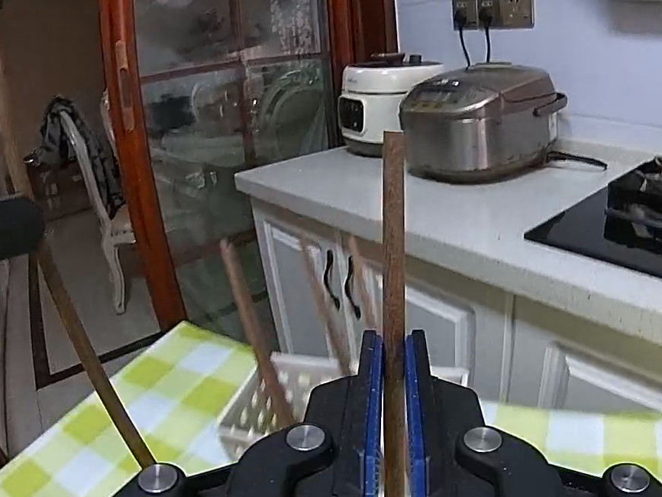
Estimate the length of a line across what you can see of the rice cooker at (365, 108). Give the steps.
Real span ≈ 26.8 cm
Endpoints: (344, 140), (403, 54)
Span in the image = √((403 - 344)² + (140 - 54)²) = 104 px
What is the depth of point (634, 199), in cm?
64.6
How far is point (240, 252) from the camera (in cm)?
137.3
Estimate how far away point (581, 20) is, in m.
0.954
